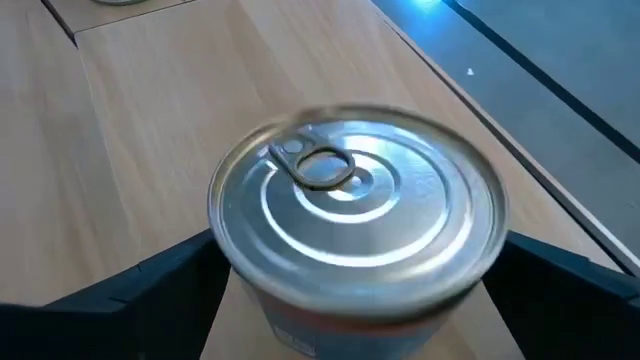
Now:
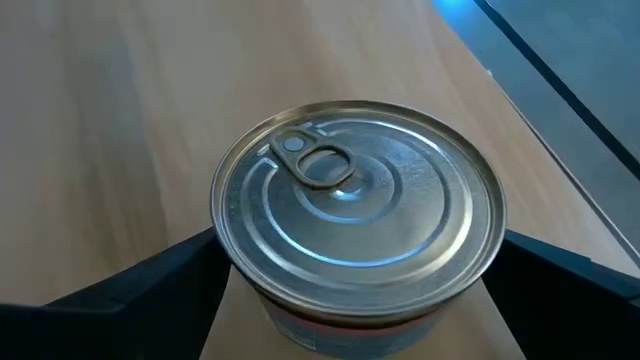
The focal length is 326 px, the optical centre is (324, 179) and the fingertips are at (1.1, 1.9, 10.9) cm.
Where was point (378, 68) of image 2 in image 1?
[334, 86]
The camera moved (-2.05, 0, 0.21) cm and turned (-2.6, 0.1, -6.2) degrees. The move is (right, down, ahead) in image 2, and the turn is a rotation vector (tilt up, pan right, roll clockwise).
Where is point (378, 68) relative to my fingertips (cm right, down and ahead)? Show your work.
In image 1: (334, 86)
Lens distortion: small
Corrected for the turn = (334, 86) rotated by (2.6, -0.1, 6.2) degrees = (345, 71)
Parallax in x = 345 - 378 = -33 px
Pixels from centre = 345 - 324 = 21 px
Depth = (focal length * move right - pixels from centre * move ahead) / parallax = (326 * (-2.05) - 21 * 0.21) / (-33) = (-668.3 - 4.41) / (-33) = -672.71 / (-33) = 20.4 cm
Right of the camera = (x - centre x) * depth / focal length = (378 - 324) * 20.4 / 326 = 3.4 cm
Down from the camera = (y - centre y) * depth / focal length = (68 - 179) * 20.4 / 326 = -6.9 cm
Offset = (right, down, depth) - fingertips = (3.4, -6.9, 20.4) - (1.1, 1.9, 10.9) = (2.3, -8.8, 9.5) cm
Between the fingers? no
